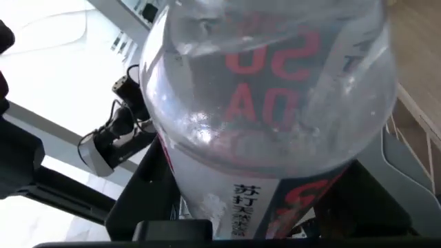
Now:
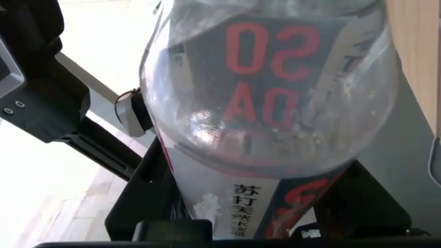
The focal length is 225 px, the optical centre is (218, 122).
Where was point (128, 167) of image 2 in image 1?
[90, 206]
